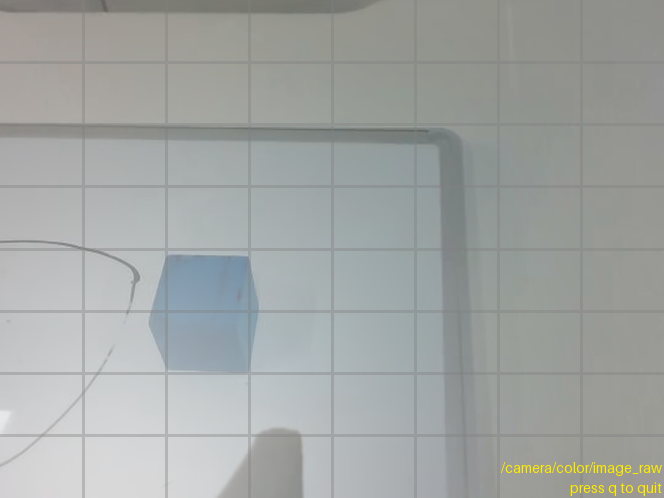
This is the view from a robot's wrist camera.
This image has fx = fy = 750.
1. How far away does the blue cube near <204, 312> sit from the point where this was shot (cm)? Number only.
41.2
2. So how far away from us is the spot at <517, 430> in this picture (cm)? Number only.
41.2
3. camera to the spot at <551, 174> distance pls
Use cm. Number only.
54.7
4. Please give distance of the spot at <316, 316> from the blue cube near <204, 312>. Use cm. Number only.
8.3
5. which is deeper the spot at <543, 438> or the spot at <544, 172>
spot at <544, 172>
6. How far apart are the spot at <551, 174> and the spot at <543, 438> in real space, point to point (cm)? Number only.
21.4
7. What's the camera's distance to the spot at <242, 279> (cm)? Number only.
42.6
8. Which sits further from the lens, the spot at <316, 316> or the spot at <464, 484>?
spot at <316, 316>
